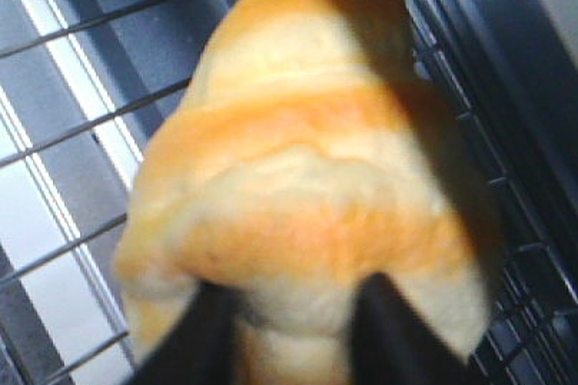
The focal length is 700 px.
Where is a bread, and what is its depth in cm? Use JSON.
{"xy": [308, 169], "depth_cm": 10.3}
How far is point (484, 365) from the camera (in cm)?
26.9
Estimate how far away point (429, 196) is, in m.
0.110
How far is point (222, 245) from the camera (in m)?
0.101
